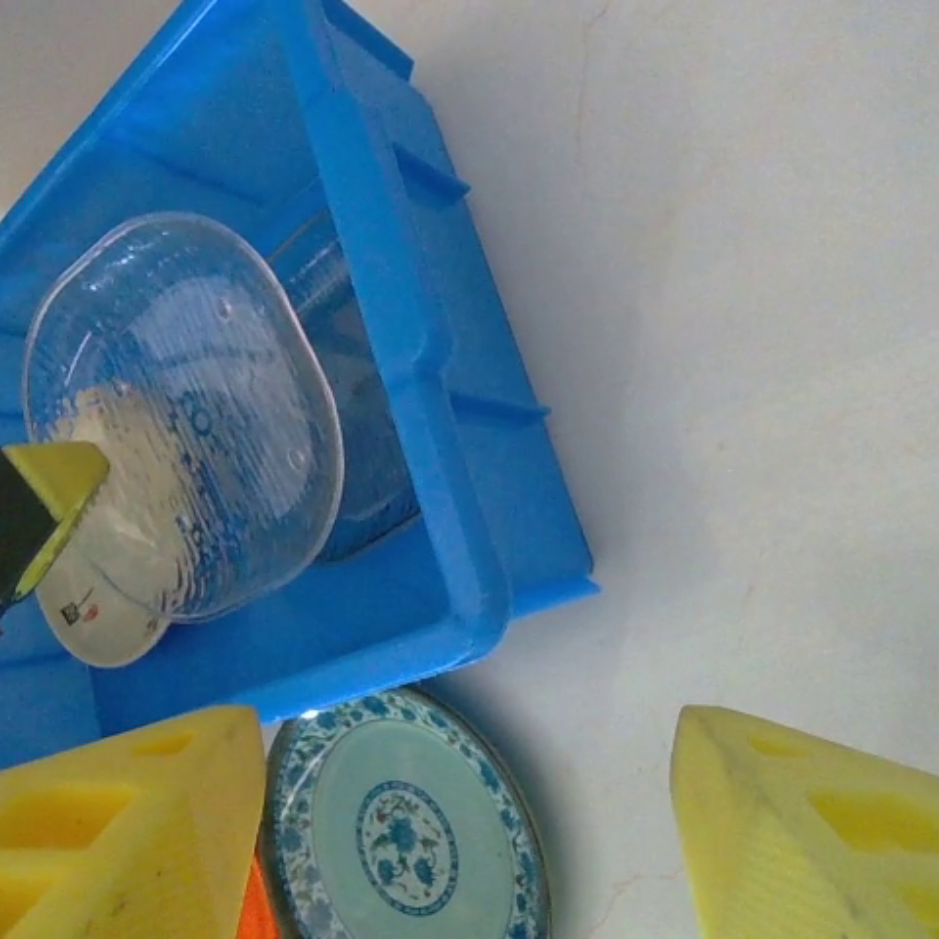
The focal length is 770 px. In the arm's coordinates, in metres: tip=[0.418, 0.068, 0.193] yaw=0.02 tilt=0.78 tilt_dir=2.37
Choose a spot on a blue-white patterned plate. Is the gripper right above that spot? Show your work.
Blue-white patterned plate: pixel (403, 832)
Going straight down, the gripper lands at: (787, 607)
Gap right in the picture ≈ -0.150 m
Gap up in the picture ≈ -0.103 m
Picture right, in the arm's axes = (cos(yaw), sin(yaw)) = (cos(0.02), sin(0.02)) = (1.000, 0.020)
Picture up, in the arm's axes = (-sin(yaw), cos(yaw)) = (-0.020, 1.000)
Move = gap right × picture right + gap up × picture up = -0.150 × (1.000, 0.020) + (-0.103) × (-0.020, 1.000) = (-0.148, -0.106) m
Target = tip + move = (0.418, 0.068) + (-0.148, -0.106) = (0.270, -0.038) m
Length of the move = √((-0.148)² + (-0.106)²) = 0.182 m
Lined up (within 0.02 m)? 0.182 ≥ 0.02, so no
